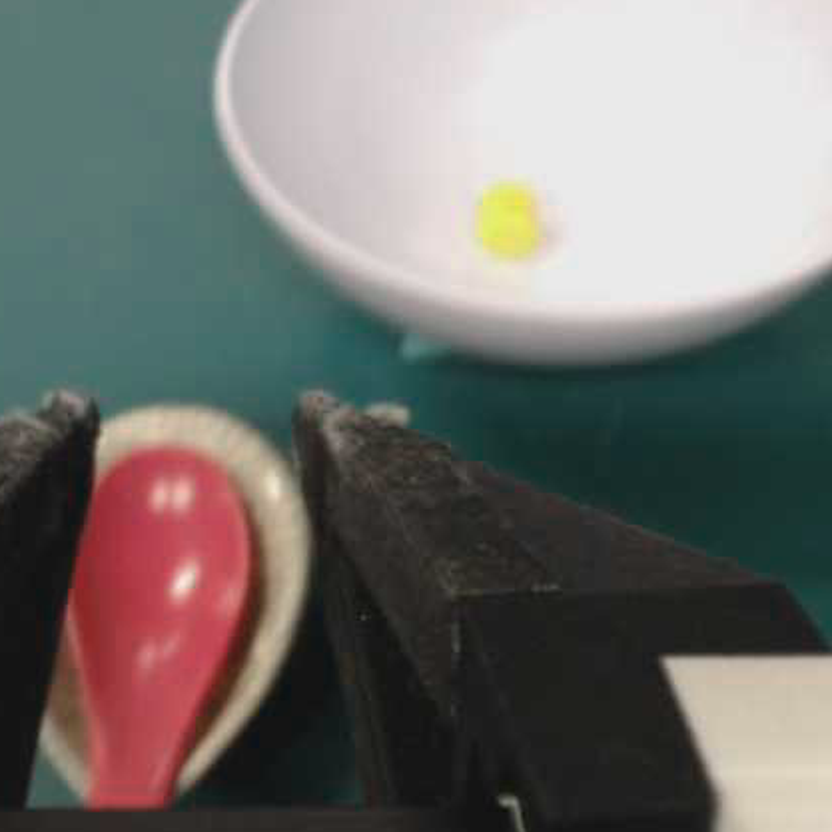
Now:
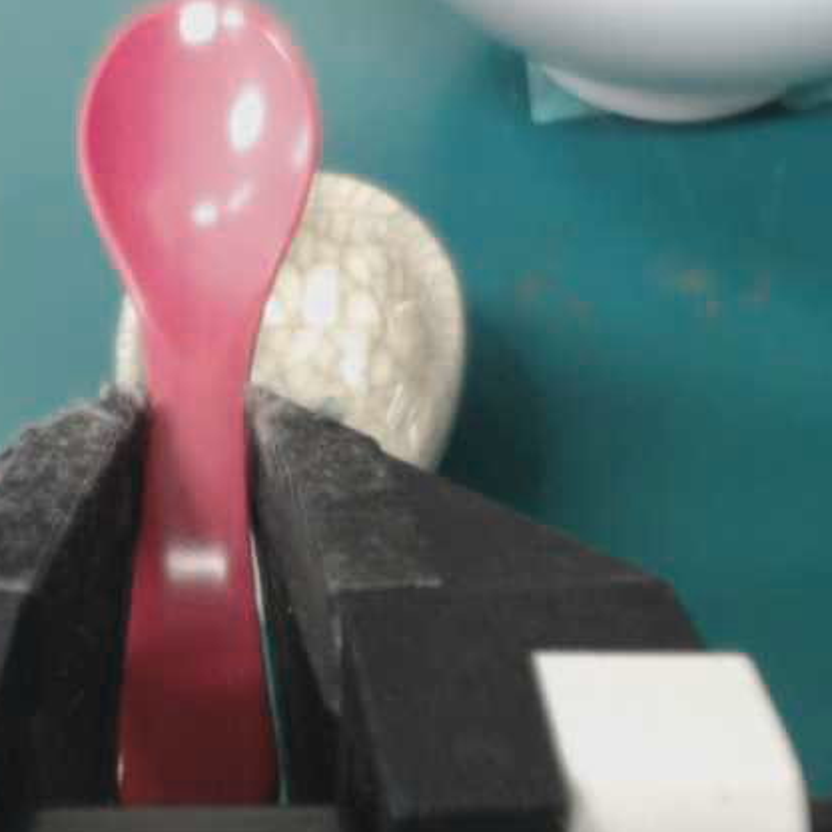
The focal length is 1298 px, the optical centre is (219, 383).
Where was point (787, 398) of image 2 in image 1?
hidden
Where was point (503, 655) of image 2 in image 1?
on the gripper
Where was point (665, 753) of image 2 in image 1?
on the gripper
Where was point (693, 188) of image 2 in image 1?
[537, 431]
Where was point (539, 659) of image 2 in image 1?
on the gripper
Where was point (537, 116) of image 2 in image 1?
[408, 350]
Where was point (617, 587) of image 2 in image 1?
on the gripper
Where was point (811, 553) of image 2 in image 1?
hidden
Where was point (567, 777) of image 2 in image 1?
on the gripper
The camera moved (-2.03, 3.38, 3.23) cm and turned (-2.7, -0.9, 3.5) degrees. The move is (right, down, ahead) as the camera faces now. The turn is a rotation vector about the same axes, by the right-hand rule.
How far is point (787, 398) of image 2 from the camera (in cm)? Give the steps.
Same point in image 1: hidden, so can't triangulate
Estimated depth ~ 24.6 cm
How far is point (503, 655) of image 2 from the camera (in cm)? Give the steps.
Same point in image 1: it moves with the camera, so can't triangulate
Estimated depth ~ 8.1 cm
